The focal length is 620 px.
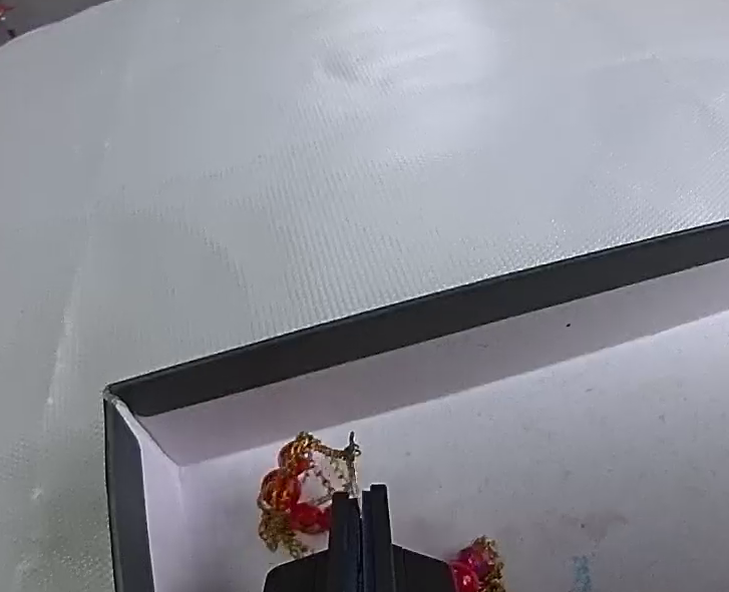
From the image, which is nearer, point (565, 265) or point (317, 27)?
point (565, 265)

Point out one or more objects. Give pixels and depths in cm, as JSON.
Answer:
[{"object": "shallow grey-rimmed box", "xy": [564, 289], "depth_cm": 13.8}]

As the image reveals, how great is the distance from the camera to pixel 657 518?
0.130 metres

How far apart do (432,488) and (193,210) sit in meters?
0.132

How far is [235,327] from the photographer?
181 millimetres

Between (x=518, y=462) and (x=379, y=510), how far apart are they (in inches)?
2.03

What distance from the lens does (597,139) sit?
0.731ft

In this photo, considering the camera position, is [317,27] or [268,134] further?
[317,27]

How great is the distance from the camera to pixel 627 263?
13.7 centimetres

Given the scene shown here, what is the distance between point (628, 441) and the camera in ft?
0.470

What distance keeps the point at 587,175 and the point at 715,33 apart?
0.168m

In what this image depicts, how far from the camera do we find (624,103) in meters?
0.238

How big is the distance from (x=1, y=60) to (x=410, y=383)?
14.09 inches

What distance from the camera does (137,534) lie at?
0.362 feet

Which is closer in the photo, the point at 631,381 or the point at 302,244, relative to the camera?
the point at 631,381

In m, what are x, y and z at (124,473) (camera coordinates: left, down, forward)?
(0.048, 0.035, 0.114)

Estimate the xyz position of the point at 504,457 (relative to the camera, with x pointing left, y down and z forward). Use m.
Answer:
(-0.034, 0.039, 0.144)

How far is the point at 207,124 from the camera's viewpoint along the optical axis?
0.248 metres
